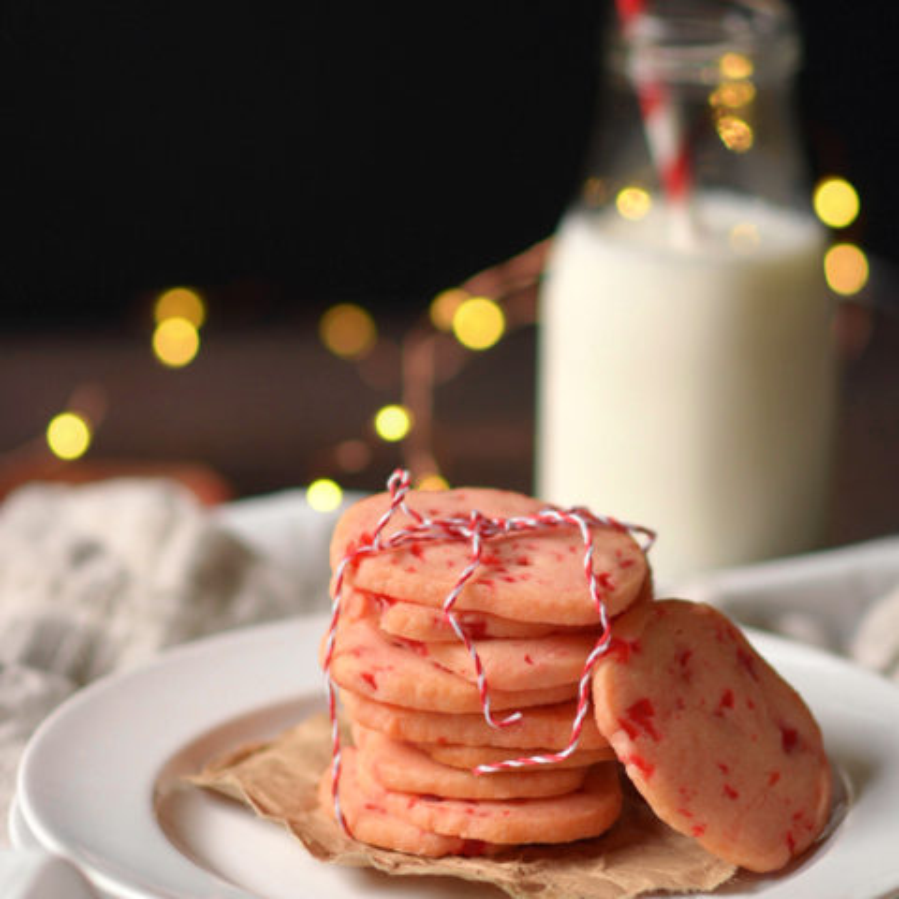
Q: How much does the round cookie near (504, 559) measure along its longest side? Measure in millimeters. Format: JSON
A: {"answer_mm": 61}
